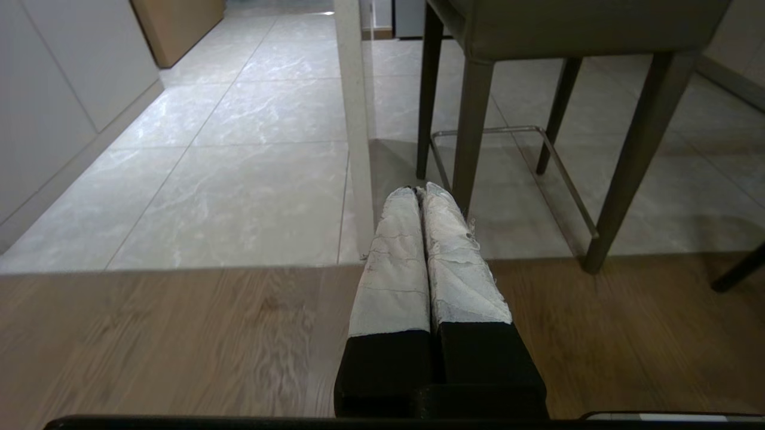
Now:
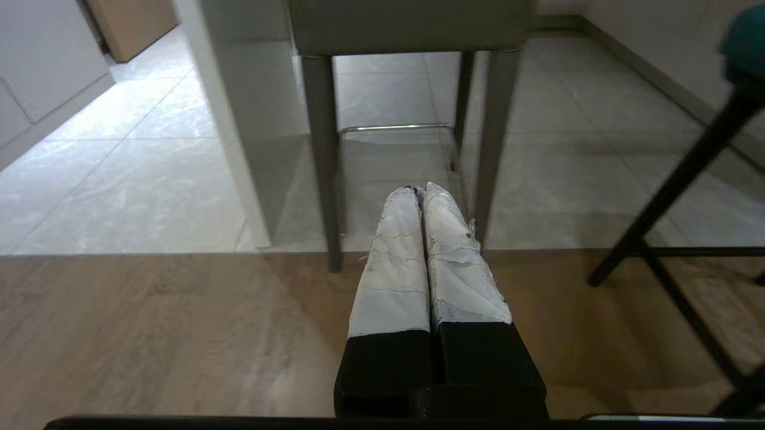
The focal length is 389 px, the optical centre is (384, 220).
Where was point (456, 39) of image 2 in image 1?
[648, 41]
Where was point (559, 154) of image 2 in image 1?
hidden
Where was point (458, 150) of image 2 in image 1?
[548, 153]
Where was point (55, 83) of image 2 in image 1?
[115, 90]
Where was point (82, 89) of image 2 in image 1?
[137, 96]
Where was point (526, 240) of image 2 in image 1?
[635, 245]
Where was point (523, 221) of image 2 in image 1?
[625, 225]
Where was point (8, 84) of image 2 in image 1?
[77, 93]
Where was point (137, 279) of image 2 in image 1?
[245, 293]
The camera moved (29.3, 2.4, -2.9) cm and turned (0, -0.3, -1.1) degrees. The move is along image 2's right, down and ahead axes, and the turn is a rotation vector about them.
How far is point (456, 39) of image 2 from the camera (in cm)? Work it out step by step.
Same point in image 1: (648, 41)
Lens distortion: small
Without the rotation = (648, 41) rotated by (0, 0.3, 1.1) degrees = (654, 45)
Disparity in x = 654 - 456 = 198 px
Pixels from centre = 654 - 384 = 270 px
Depth = (focal length · move right - pixels from centre · move ahead) / disparity = (389 · 29.3 - 270 · (-2.9)) / 198 = (11397.7 - (-783)) / 198 = 12180.7 / 198 = 61.5 cm
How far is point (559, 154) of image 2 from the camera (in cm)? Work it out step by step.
Same point in image 1: hidden, so can't triangulate
Depth by eye ≈ 138.9 cm
